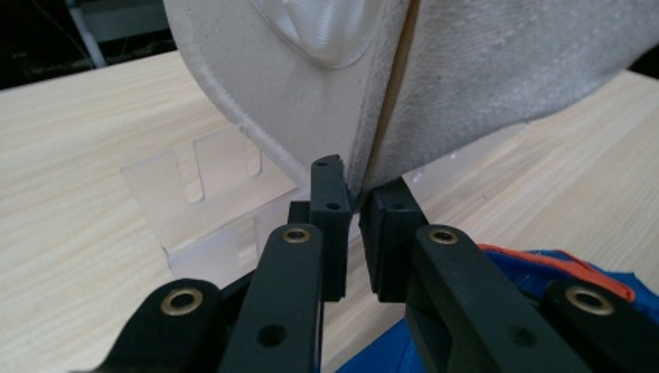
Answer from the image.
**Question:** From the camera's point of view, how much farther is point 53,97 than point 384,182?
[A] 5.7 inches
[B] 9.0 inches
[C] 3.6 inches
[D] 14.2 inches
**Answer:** B

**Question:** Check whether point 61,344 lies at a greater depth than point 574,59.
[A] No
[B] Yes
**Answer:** B

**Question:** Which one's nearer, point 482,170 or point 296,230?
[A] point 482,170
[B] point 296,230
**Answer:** B

